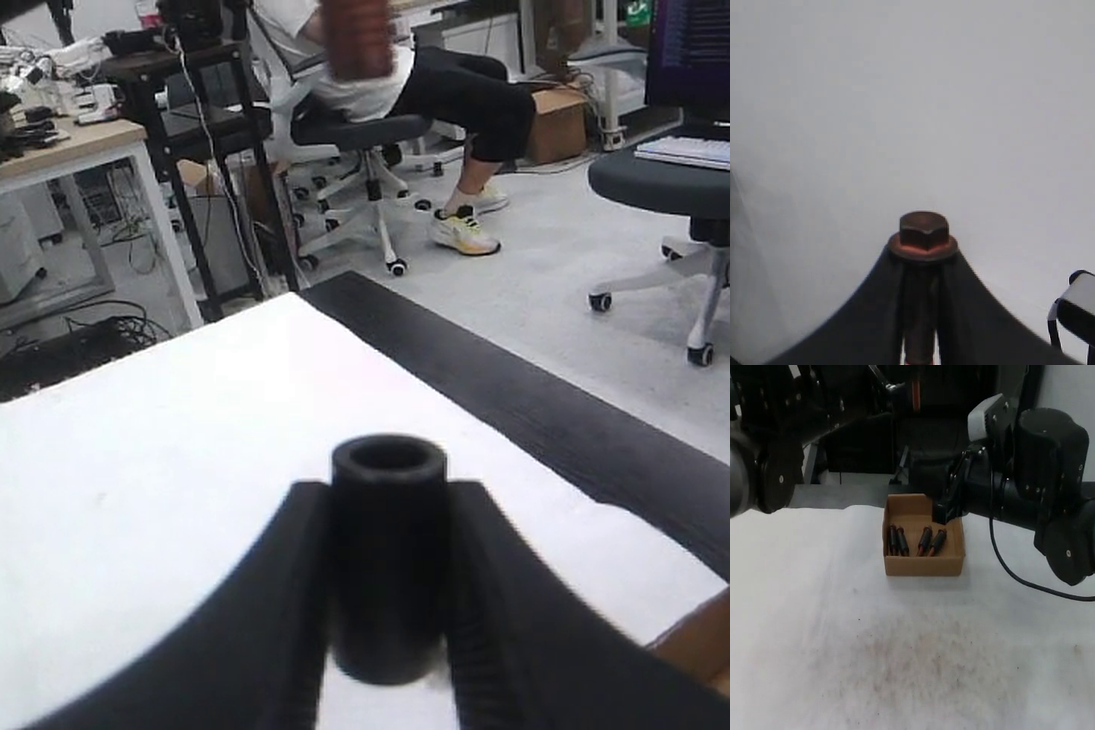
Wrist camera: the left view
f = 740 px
**How far does point (584, 286) lie from the point of view of this shot?
(A) 5.80 metres
(B) 3.57 metres
(C) 2.20 metres
(D) 9.40 metres**
C

**What depth would a depth sensor at the camera report for the sleeve at (387, 585)?
(A) 0.08 metres
(B) 0.11 metres**
B

**Point (102, 258): more than 2.3 metres from the lens or not?
(A) Yes
(B) No**
A

**Next: point (353, 245) or point (705, 134), which is closer to the camera?
(A) point (353, 245)
(B) point (705, 134)**
B

**Work out how far point (423, 137) is from the camera's viewpoint.
(A) 2.48 metres
(B) 3.58 metres
(C) 7.44 metres
(D) 5.16 metres**
B

